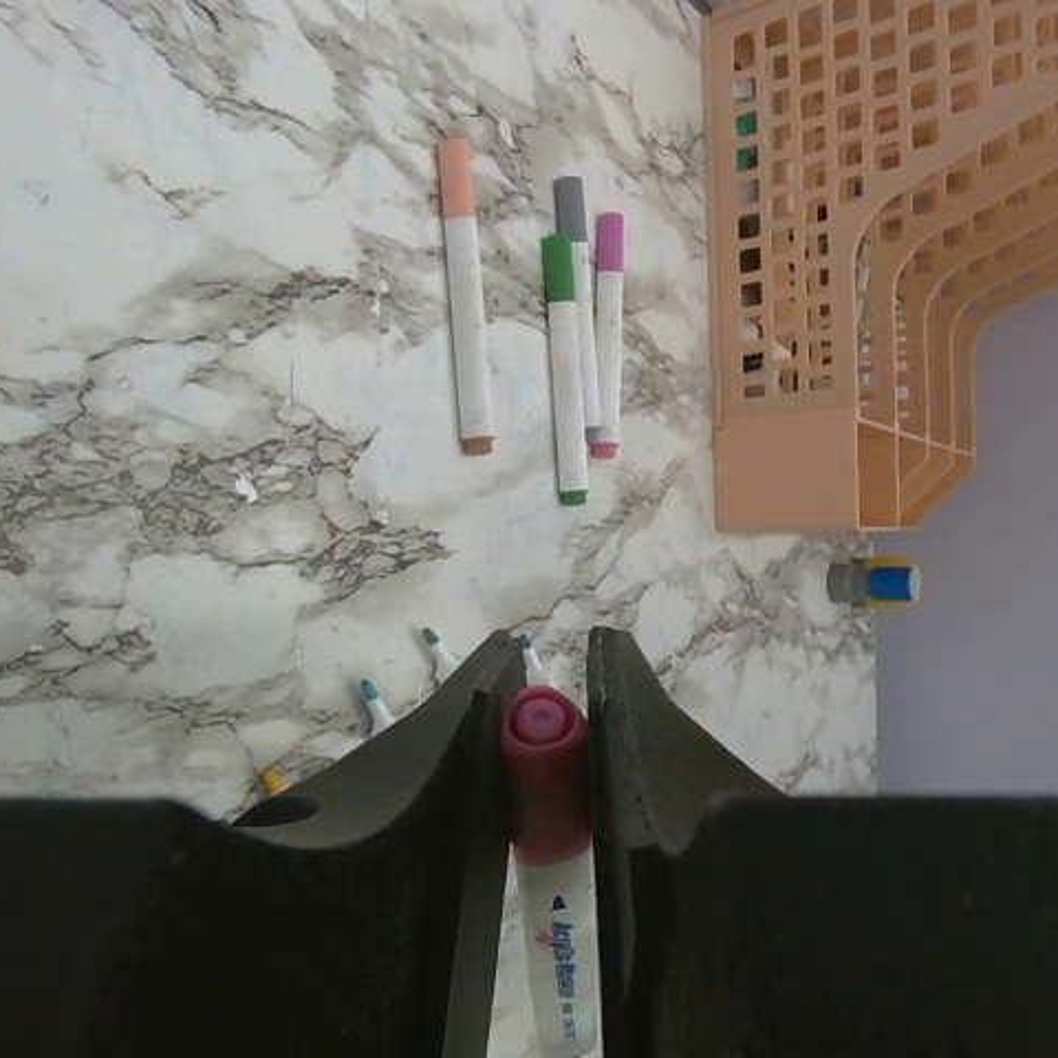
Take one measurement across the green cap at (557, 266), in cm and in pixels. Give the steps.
Actual size ≈ 3.0 cm
Edges: (556, 234), (560, 300)
Size in the image = √((560 - 556)² + (300 - 234)²) = 66 px
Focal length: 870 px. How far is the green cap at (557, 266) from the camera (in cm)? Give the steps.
Distance = focal length · actual size / size in the image = 870 · 3.0 / 66 = 39.5 cm
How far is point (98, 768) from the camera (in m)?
0.229
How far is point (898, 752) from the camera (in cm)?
81.2
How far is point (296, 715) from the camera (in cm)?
28.1
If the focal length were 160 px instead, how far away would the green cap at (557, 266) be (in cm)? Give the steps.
Distance = focal length · actual size / size in the image = 160 · 3.0 / 66 = 7.3 cm
